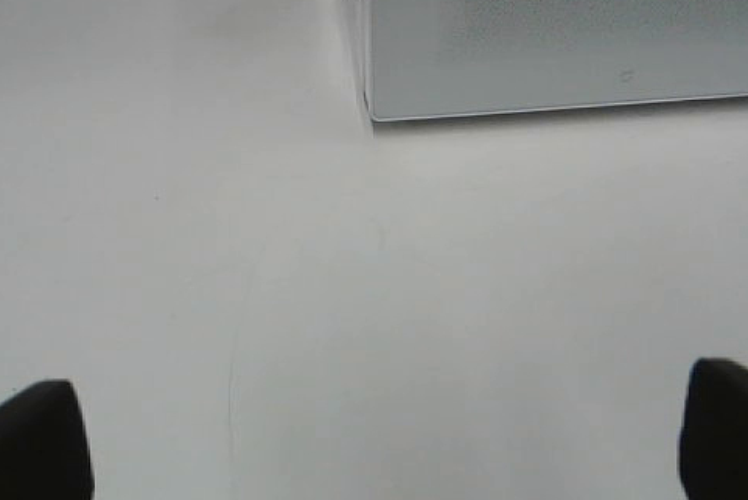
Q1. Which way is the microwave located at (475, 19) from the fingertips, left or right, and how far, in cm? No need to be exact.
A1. right: 6 cm

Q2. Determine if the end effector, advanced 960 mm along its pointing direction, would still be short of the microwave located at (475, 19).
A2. no

